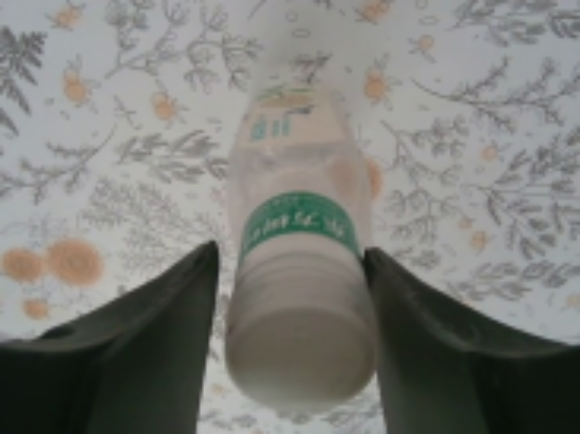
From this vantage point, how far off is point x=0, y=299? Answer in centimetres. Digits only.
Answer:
34.5
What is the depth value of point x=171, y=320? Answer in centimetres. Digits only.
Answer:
9.5
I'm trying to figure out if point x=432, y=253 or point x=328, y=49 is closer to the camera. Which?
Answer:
point x=328, y=49
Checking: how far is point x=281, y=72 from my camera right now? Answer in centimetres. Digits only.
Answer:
27.7
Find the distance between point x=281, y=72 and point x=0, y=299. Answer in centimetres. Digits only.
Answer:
28.0
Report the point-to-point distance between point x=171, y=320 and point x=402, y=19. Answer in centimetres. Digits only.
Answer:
24.2
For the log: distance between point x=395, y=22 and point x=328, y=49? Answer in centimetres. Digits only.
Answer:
4.4
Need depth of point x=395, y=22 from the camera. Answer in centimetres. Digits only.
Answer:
26.5
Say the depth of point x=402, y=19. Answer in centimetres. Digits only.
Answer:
26.4
